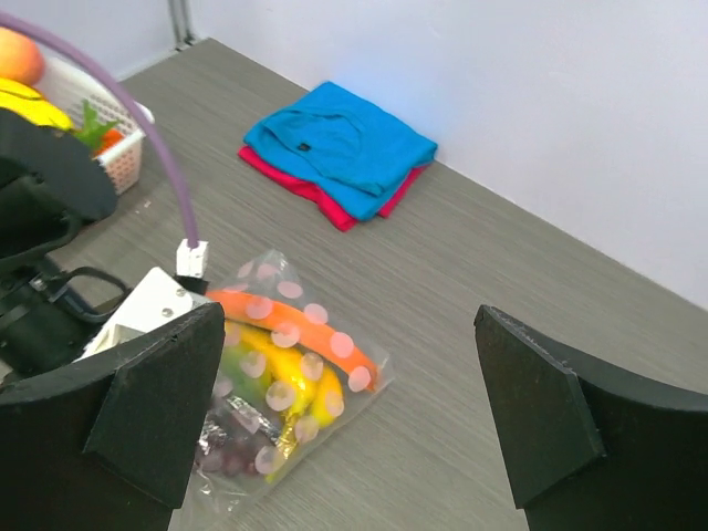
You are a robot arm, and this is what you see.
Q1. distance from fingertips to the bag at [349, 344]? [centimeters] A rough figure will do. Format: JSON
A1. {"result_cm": 28}

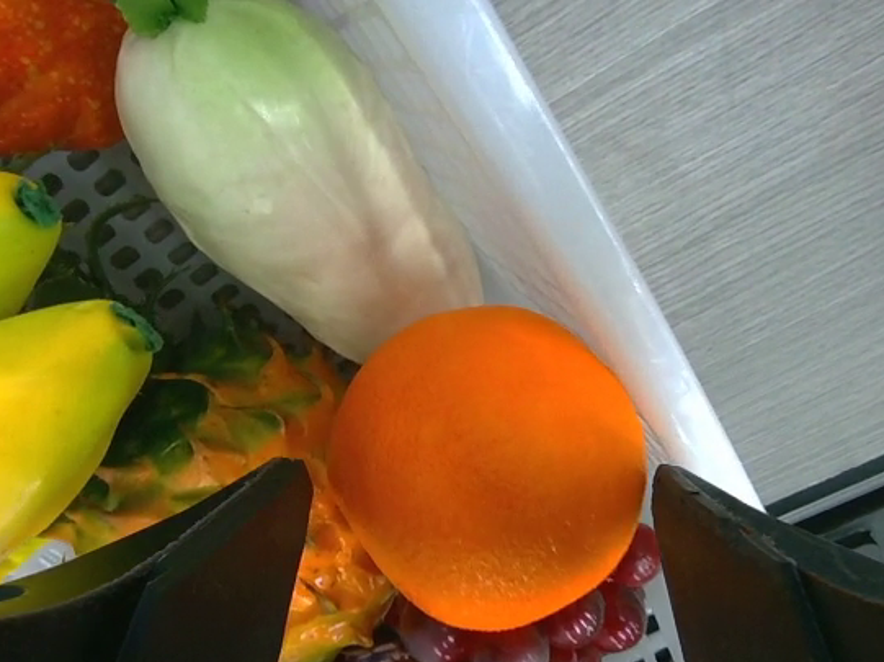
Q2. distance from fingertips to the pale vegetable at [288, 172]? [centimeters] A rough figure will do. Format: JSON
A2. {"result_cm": 8}

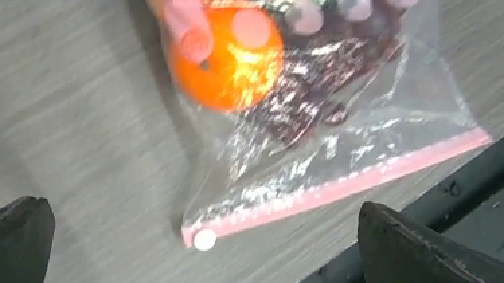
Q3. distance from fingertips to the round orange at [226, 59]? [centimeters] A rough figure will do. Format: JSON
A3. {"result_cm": 19}

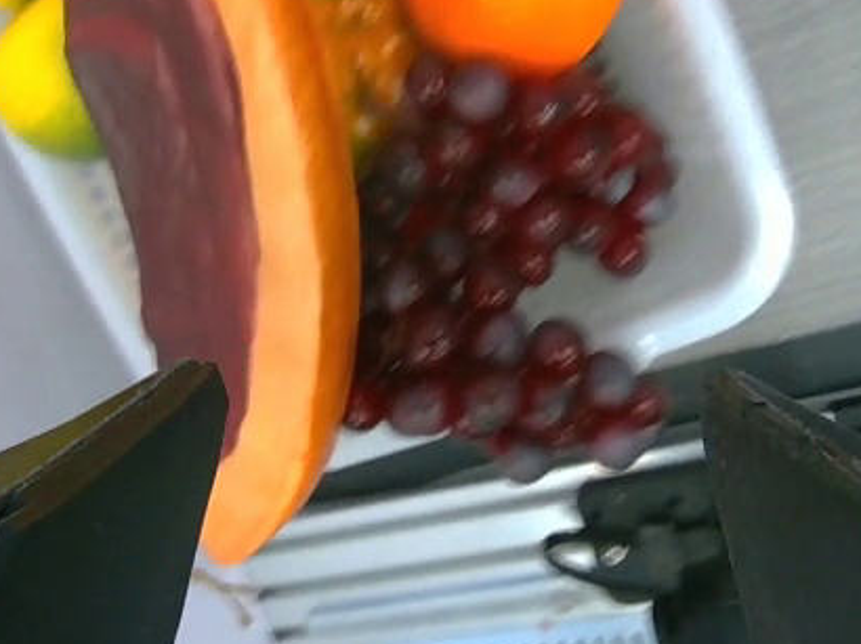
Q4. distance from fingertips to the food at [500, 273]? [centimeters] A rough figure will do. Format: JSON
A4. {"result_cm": 13}

